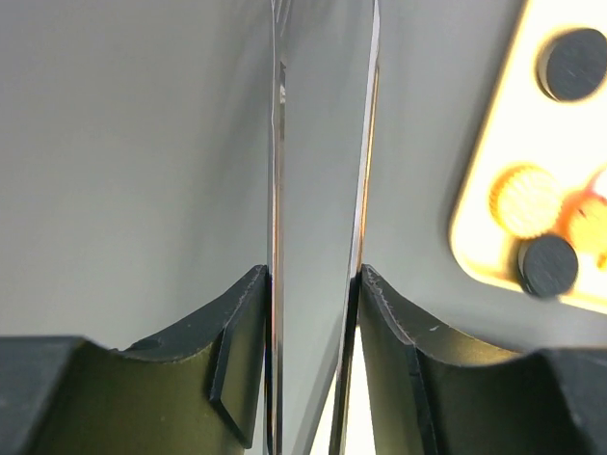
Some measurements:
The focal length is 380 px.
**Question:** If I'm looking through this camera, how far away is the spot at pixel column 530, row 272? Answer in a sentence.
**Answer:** The estimated depth of the spot at pixel column 530, row 272 from the camera is 25.4 cm.

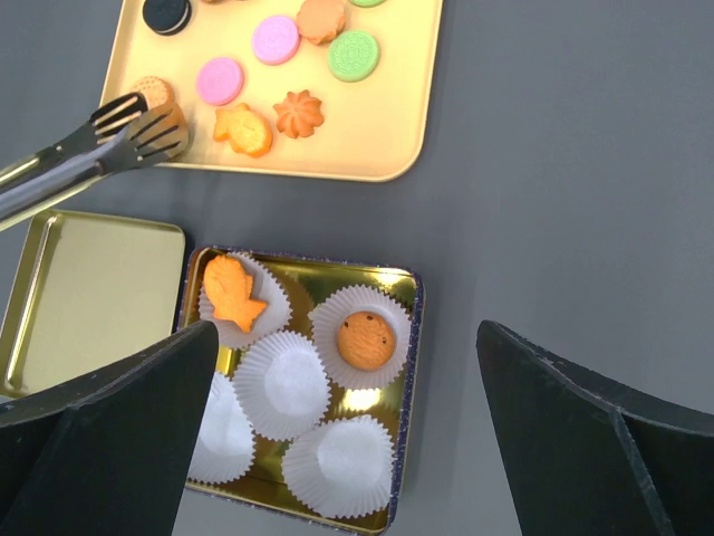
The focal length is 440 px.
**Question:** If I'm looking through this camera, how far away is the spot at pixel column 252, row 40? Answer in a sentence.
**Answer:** The estimated depth of the spot at pixel column 252, row 40 from the camera is 38.4 cm.

